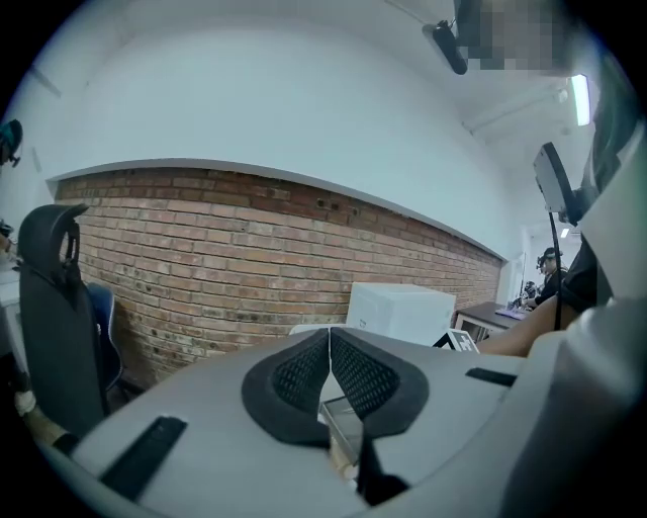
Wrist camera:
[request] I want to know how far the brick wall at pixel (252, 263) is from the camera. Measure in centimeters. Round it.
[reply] I'd say 66 cm.
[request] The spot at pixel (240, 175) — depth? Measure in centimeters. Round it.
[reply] 62 cm, roughly.
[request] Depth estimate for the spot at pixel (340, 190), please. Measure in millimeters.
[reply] Roughly 694 mm from the viewpoint.
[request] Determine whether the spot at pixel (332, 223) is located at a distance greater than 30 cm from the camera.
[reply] Yes.
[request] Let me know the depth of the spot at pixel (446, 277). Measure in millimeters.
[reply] Close to 1145 mm.
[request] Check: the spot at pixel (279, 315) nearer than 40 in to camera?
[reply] Yes.
